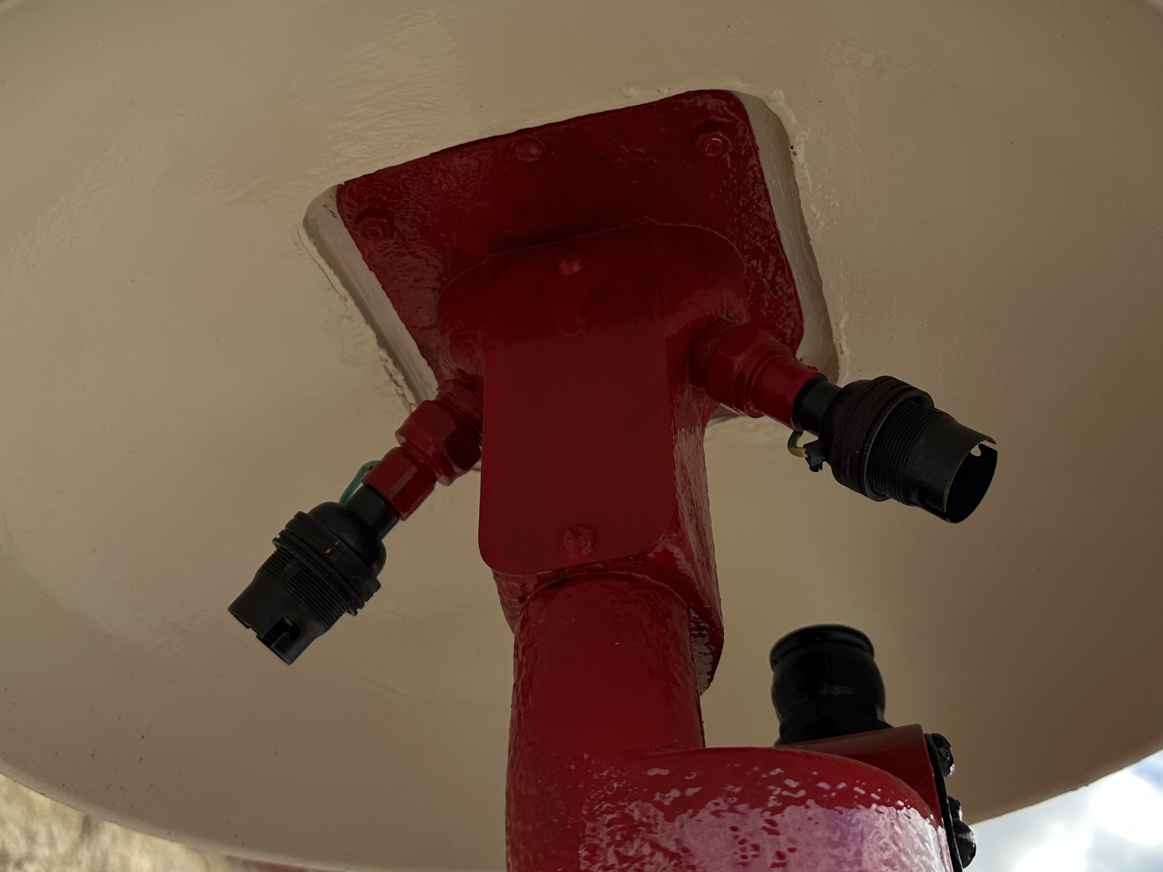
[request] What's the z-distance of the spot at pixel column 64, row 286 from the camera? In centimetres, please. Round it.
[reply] Somewhere near 58 centimetres.
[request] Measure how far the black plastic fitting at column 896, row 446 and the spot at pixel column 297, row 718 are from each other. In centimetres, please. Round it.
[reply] The distance is about 27 centimetres.
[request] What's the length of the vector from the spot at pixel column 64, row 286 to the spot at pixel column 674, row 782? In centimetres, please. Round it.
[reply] The distance is about 25 centimetres.
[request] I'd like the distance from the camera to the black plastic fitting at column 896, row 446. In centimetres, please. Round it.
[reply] Around 52 centimetres.
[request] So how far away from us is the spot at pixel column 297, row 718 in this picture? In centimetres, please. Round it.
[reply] Around 67 centimetres.
